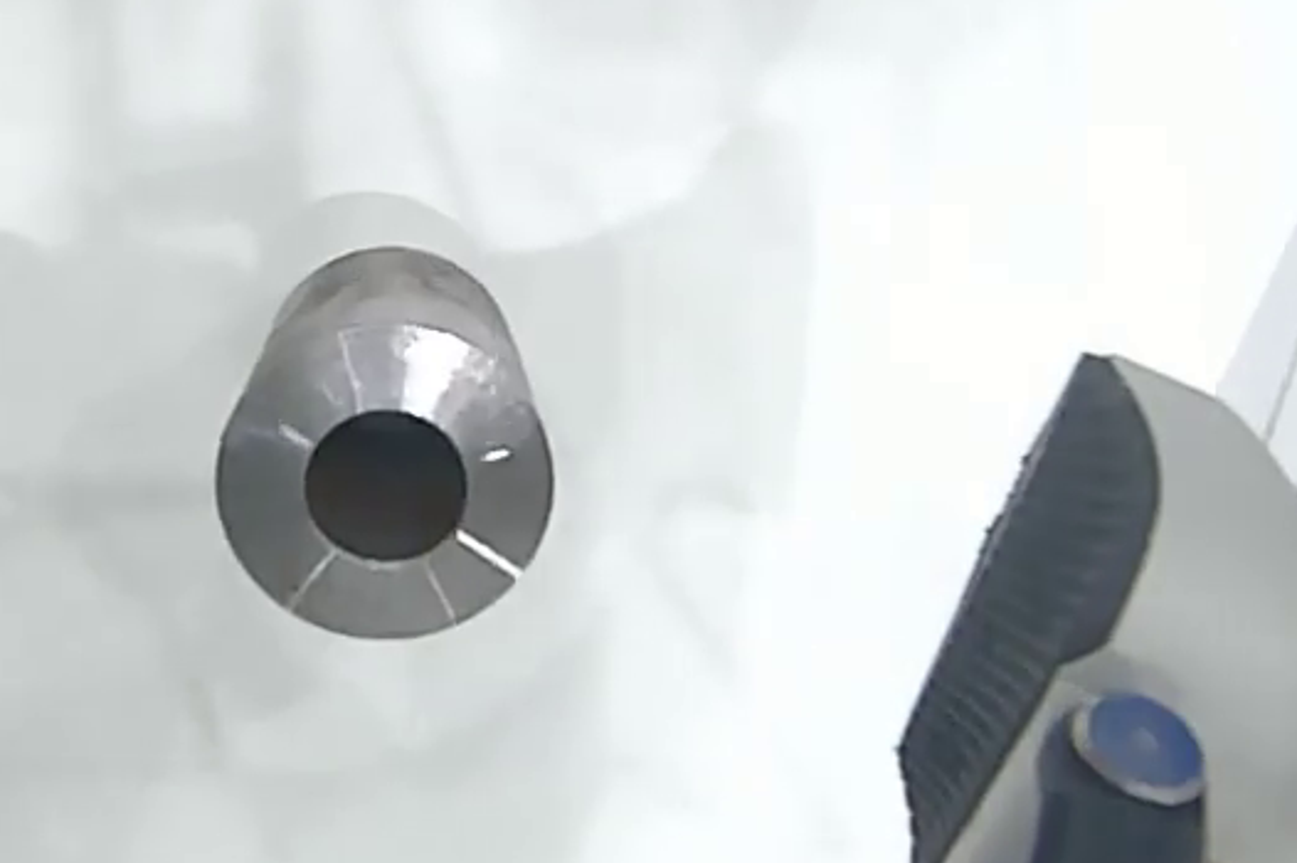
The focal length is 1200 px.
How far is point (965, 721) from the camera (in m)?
0.089
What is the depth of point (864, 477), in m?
0.200
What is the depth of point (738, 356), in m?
0.193
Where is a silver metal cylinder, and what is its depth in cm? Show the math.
Location: (388, 482)
Edge pixels: (248, 381), (548, 519)
Size in pixels = √((548 - 248)² + (519 - 381)²) = 330 px
True size ≈ 3.7 cm
Distance = focal length × true size / size in pixels = 1200 × 3.7 / 330 = 13.5 cm
